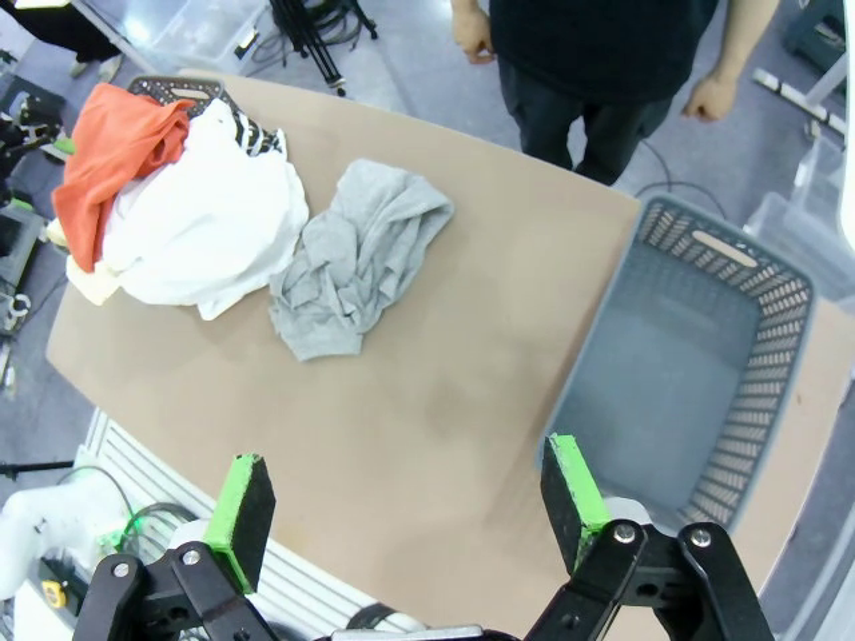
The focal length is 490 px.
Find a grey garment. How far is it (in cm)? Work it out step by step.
Position in the image: (361, 253)
Opposite edges: (291, 347), (415, 175)
Apparent span = sqrt((415 - 291)**2 + (347 - 175)**2) = 212 px
Physical span ~ 26.3 cm
Depth = focal length * physical span / apparent span = 490 * 26.3 / 212 = 60.8 cm
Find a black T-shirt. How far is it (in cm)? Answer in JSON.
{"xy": [597, 50], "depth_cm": 57.8}
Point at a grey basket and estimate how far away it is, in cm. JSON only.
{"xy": [672, 401], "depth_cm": 52.3}
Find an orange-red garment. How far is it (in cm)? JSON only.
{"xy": [126, 136], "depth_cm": 48.5}
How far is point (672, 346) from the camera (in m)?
0.531
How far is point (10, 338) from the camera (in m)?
1.830
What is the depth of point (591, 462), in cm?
53.2
